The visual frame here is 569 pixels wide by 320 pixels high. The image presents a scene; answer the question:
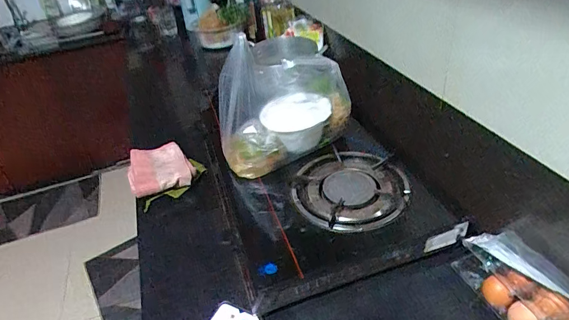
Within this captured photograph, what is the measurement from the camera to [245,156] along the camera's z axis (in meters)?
0.723

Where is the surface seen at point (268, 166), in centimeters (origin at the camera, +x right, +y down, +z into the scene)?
(-3.1, 1.2, 73.3)

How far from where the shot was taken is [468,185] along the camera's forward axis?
681 mm

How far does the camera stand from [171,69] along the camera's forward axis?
2.156 meters

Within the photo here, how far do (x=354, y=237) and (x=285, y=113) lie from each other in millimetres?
285

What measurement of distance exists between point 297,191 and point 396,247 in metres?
0.188

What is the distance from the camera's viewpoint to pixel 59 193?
223.7cm

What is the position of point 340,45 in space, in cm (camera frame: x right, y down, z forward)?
(16.2, -33.1, 110.0)

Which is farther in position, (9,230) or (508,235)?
(9,230)

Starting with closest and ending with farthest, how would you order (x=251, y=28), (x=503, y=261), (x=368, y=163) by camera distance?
(x=503, y=261) → (x=368, y=163) → (x=251, y=28)

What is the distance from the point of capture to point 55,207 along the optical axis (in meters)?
2.248

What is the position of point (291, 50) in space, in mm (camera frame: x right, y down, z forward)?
(17, -271, 946)

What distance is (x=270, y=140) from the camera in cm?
71.3

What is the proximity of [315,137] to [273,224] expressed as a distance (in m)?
0.237

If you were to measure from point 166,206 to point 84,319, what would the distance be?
113.6 centimetres

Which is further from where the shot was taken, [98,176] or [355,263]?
[98,176]

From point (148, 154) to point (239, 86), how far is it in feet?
1.253

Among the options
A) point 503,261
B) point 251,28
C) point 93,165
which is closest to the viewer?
point 503,261

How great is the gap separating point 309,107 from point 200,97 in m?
1.650

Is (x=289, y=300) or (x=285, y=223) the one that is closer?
(x=289, y=300)

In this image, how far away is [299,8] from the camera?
1177 mm

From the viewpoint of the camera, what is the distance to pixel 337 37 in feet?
3.503

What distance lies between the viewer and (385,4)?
40.10 inches
